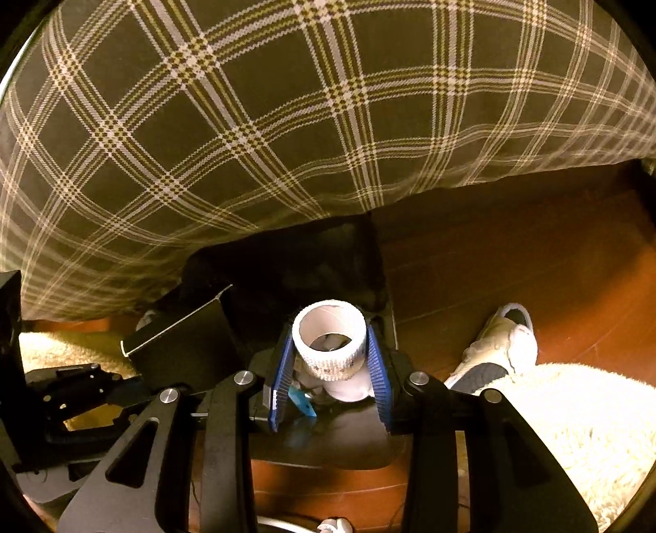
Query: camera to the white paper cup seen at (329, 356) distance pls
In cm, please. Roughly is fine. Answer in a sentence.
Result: Measured from the camera, the white paper cup seen at (329, 356) is 10 cm away.
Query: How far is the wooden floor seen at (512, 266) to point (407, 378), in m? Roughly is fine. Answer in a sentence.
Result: In the real scene, the wooden floor seen at (512, 266) and point (407, 378) are separated by 0.39 m, point to point.
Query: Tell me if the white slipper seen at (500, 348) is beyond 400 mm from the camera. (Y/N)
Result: N
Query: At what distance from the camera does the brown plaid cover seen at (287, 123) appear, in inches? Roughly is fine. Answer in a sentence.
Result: Relative to the camera, the brown plaid cover seen at (287, 123) sits at a depth of 3 in.
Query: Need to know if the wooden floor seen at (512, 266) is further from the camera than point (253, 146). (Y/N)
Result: Y
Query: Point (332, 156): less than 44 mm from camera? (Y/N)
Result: N
